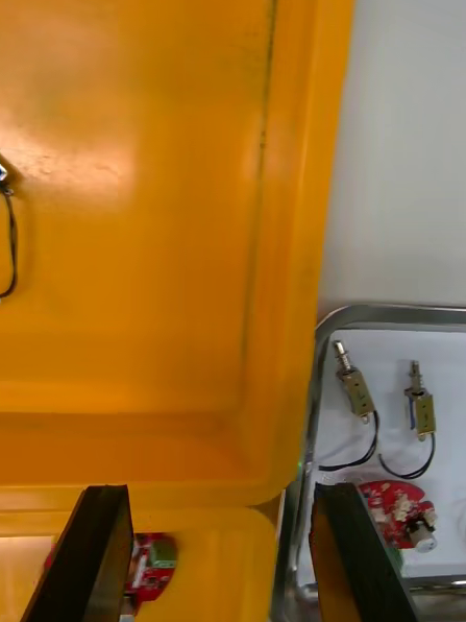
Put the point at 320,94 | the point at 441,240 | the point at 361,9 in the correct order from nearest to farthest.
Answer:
the point at 320,94
the point at 361,9
the point at 441,240

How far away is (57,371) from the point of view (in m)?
0.255

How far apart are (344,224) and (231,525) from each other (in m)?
0.189

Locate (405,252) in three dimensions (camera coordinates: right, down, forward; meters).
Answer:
(0.113, -0.039, 0.270)

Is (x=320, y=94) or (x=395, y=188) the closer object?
(x=320, y=94)

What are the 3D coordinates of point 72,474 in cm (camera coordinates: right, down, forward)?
(-8.4, 8.5, 21.2)

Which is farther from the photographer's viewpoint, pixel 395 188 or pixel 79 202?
pixel 395 188

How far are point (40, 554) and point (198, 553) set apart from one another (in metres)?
0.111

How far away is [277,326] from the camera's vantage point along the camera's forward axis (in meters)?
0.204

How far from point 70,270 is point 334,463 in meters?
0.225

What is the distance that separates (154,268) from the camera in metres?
0.248

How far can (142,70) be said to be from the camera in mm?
220

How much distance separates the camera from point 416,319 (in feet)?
0.818

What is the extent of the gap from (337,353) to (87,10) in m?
0.247

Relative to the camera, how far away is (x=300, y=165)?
18.1cm

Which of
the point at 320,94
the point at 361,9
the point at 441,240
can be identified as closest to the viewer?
the point at 320,94

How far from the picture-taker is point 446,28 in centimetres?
24.0

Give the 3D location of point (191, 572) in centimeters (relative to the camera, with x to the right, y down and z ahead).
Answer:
(-3.1, 19.6, 30.7)

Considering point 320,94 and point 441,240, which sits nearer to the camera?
point 320,94

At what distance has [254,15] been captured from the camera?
0.730ft

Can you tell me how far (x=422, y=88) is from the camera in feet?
0.810

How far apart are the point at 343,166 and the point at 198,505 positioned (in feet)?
0.700

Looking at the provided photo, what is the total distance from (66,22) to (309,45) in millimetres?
132
